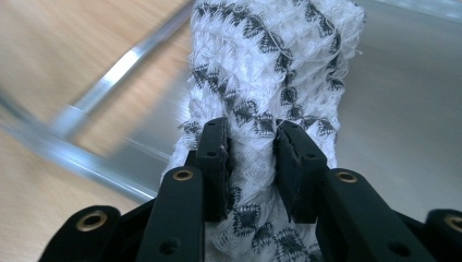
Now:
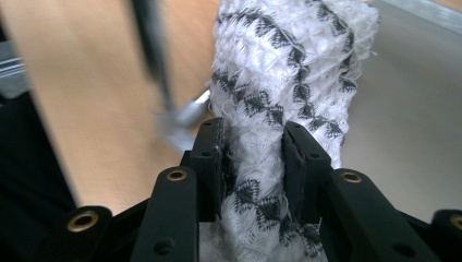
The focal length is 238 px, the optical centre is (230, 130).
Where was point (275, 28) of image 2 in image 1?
moved
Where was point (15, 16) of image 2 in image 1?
out of view
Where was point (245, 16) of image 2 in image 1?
moved
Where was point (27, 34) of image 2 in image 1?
out of view
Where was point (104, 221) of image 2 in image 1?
on the gripper
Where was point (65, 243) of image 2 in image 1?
on the gripper
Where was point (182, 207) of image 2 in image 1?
on the gripper
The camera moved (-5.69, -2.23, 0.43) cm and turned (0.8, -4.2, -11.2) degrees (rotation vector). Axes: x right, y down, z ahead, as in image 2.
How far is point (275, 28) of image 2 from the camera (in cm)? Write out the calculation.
Same point in image 1: it moved, so can't triangulate
Estimated depth: about 8.8 cm
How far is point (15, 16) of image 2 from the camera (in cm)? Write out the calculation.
Same point in image 1: out of view, so can't triangulate
Estimated depth: about 16.2 cm
